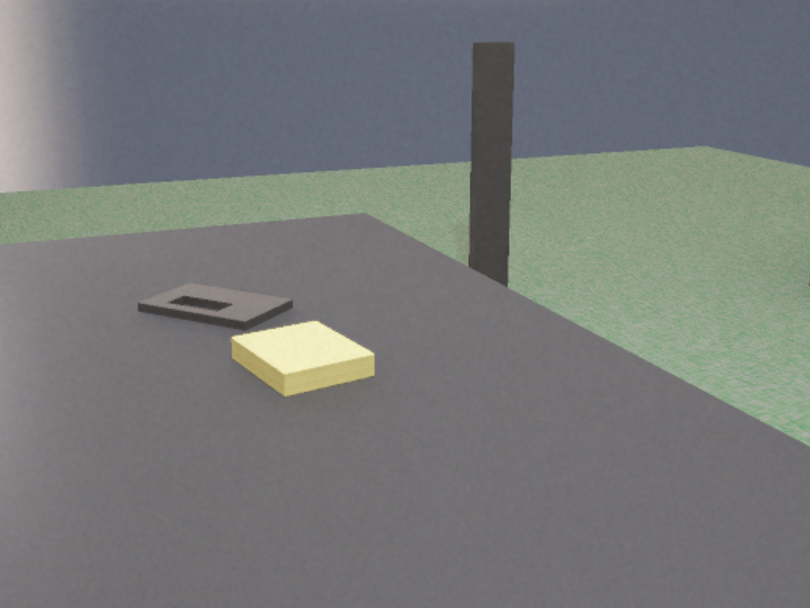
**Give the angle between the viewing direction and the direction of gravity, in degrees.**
73

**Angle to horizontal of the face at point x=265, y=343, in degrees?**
0

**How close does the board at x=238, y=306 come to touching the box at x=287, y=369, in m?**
0.064

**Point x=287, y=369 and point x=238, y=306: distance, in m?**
0.215

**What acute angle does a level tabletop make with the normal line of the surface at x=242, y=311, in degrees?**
90

